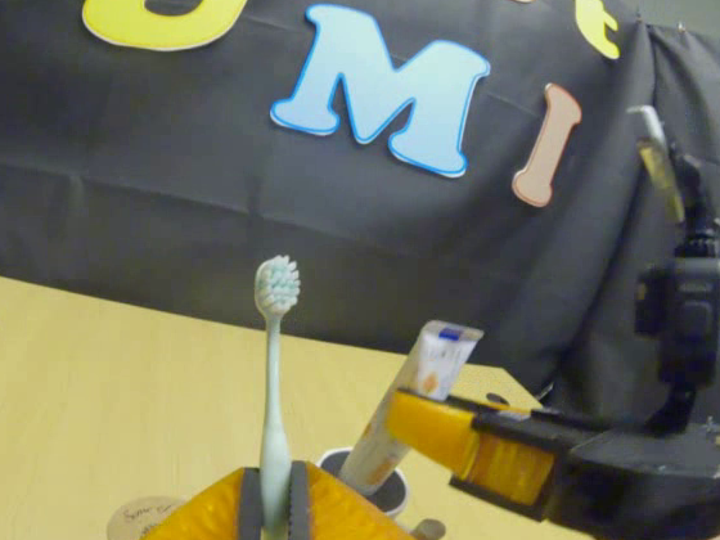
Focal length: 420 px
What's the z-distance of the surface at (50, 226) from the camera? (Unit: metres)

Around 0.588 m

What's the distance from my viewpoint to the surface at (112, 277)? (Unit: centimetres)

Around 66.3 cm

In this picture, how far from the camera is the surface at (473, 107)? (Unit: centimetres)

Around 77.5 cm

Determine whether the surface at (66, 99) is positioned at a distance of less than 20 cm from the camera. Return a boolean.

False

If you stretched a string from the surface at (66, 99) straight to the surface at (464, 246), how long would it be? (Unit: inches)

Around 33.3 in

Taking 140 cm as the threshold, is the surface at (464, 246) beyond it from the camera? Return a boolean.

False

